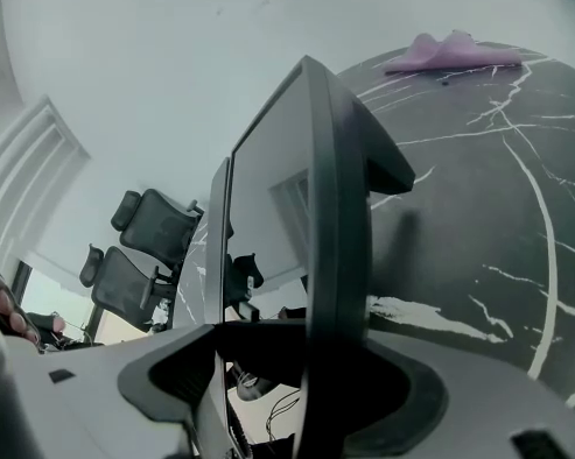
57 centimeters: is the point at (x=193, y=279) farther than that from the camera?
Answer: no
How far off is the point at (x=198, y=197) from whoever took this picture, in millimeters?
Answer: I'd estimate 1174 millimeters.
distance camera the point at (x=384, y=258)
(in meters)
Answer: I'd estimate 0.119 meters.
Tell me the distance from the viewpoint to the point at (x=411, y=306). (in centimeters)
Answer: Roughly 9.2 centimeters.
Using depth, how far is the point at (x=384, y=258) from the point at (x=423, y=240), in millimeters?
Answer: About 30 millimeters apart.
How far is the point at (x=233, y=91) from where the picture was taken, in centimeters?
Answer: Maybe 50.7 centimeters.
